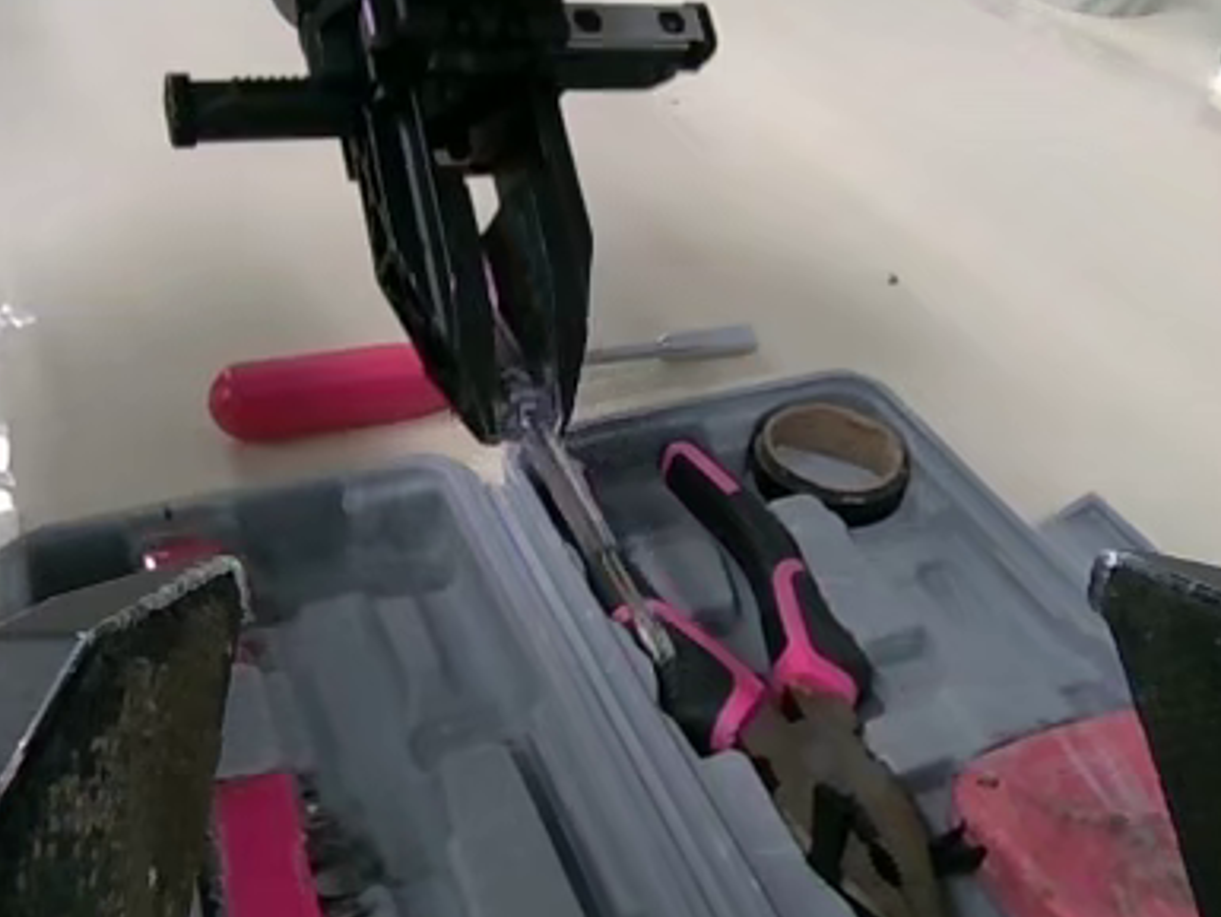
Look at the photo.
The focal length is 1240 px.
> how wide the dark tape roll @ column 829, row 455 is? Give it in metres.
That'd be about 0.042 metres.
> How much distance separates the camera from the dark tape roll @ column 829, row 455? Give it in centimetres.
About 34.3 centimetres from the camera.
